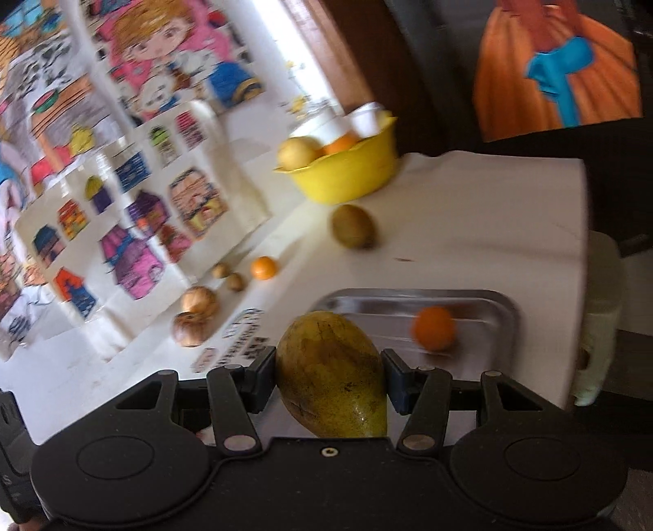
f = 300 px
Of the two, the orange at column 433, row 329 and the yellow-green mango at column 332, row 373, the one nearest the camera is the yellow-green mango.
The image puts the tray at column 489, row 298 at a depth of 20.7 centimeters.
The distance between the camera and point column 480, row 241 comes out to 28.4 centimeters.
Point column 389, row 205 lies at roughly 41.9 centimeters from the camera.
